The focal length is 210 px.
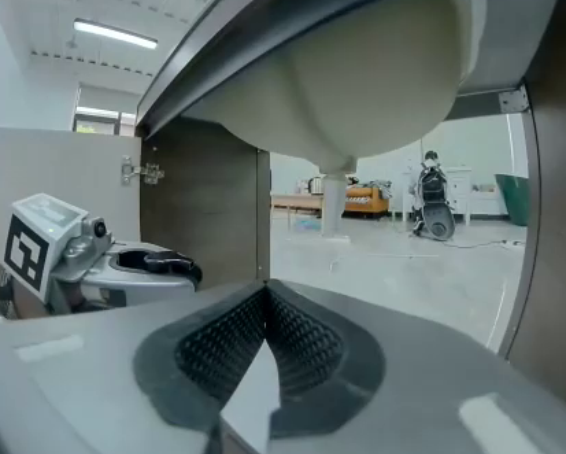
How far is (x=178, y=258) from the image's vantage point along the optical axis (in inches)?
7.97

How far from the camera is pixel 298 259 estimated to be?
1.653 meters

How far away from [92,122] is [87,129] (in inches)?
7.09

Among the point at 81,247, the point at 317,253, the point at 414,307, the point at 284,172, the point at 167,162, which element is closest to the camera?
the point at 81,247

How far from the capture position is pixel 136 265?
0.205m

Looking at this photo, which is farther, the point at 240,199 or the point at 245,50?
the point at 240,199

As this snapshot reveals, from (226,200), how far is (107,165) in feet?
1.160

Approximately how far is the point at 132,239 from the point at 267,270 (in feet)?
1.662

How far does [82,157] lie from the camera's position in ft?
1.021

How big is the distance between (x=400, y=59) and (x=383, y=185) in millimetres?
3594

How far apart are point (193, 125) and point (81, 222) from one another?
0.447 metres

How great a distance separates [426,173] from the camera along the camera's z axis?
6.966ft

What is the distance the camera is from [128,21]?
1.349m

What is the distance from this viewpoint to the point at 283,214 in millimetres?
4023

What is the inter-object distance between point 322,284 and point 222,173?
900 millimetres

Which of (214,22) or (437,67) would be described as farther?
(437,67)

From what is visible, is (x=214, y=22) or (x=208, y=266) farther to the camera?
(x=208, y=266)

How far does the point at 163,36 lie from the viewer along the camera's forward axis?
2.036m

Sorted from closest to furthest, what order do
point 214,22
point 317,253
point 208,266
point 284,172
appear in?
point 214,22 < point 208,266 < point 317,253 < point 284,172

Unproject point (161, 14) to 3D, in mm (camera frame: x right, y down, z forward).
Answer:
(-1635, -2745, 1552)

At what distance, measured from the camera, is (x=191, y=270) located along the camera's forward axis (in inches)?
8.10

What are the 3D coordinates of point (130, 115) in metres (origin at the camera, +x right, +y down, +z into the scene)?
(-3.267, -2.227, 3.308)

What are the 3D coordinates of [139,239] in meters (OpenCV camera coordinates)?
(-0.342, 0.043, 0.439)
